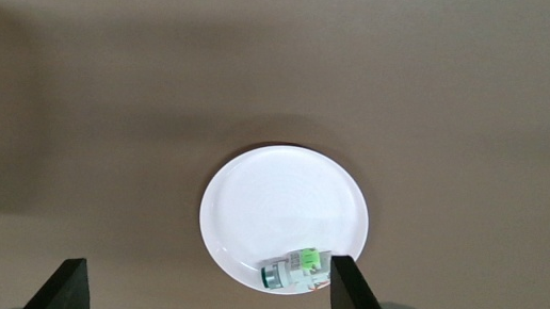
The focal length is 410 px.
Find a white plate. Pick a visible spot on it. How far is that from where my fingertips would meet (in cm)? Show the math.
Where the fingertips would meet: at (209, 264), depth ≈ 16.4 cm
White plate: at (278, 200), depth ≈ 46.3 cm
Ahead = object depth - fingertip depth = 46.3 - 16.4 = 29.9 cm
Right of the fingertips ≈ 5.8 cm
Down from the fingertips ≈ 3.7 cm
Total distance = √(ahead² + right² + down²) = √(29.9² + 5.8² + 3.7²) = 30.7 cm
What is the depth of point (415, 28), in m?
0.402
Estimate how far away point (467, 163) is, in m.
0.432
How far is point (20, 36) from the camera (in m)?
0.449
